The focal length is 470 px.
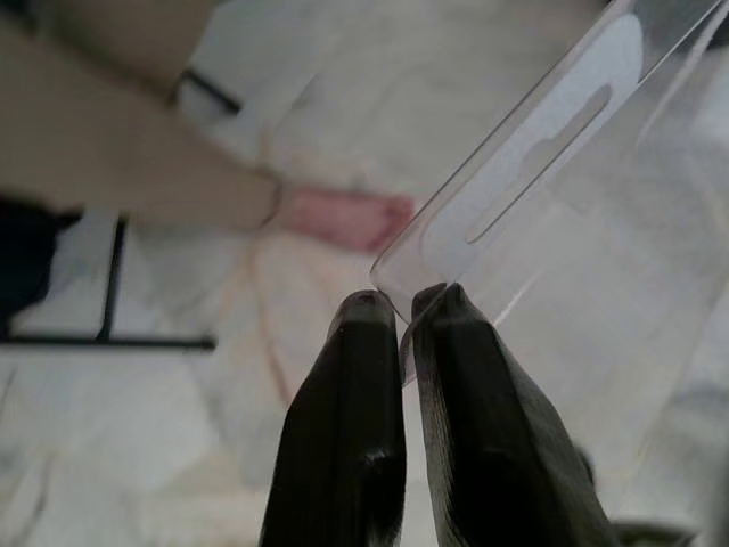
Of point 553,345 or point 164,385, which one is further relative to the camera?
point 164,385

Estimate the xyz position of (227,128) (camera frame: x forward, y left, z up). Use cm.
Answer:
(85.7, 26.2, 26.8)

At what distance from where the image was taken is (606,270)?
66.8 centimetres

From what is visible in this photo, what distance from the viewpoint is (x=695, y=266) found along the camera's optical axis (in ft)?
2.113

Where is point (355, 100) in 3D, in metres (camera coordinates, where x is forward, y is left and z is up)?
(0.818, 0.023, 0.304)

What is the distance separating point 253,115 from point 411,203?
341 mm

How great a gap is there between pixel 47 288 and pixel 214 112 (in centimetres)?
47.1

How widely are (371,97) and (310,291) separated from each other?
14.01 inches

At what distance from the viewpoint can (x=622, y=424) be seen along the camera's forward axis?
632 millimetres

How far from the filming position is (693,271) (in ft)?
2.112

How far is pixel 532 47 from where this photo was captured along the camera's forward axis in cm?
79.0

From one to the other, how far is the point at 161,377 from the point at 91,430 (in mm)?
167

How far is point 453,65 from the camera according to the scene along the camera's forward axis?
31.66 inches

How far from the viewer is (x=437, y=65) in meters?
0.807

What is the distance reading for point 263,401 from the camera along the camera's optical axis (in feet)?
2.485

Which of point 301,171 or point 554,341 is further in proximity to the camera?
point 301,171

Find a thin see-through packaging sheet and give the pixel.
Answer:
(535,170)
